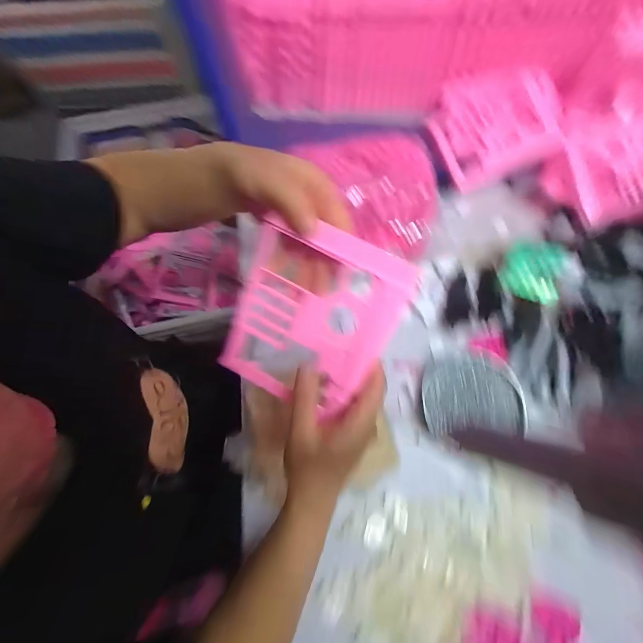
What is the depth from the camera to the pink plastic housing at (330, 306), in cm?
24.4
